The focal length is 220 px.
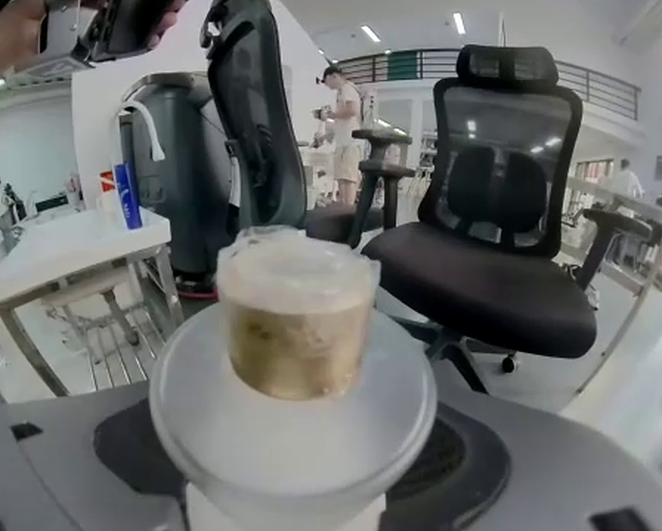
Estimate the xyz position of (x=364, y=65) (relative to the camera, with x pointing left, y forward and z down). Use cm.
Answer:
(-102.7, 464.3, -507.4)

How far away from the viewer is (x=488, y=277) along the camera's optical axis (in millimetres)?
439

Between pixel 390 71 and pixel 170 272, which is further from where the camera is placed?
pixel 390 71

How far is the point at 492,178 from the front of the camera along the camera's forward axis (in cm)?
65.0

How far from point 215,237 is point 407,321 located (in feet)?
2.960

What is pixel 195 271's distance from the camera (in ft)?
3.074

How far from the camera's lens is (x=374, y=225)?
0.832 metres

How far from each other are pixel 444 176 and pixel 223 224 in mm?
951

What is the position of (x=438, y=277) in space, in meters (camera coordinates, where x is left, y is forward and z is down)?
(-0.204, 0.415, 0.022)

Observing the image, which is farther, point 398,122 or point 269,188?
point 398,122

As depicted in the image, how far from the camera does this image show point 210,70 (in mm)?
556

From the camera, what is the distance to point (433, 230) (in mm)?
699

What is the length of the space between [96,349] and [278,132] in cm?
118.5

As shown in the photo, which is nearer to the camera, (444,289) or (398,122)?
(444,289)

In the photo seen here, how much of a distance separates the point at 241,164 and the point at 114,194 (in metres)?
0.611

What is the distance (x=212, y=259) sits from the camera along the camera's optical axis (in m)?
0.981

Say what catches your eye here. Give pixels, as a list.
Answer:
- bottle (293,377)

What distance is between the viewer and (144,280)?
3.198 ft
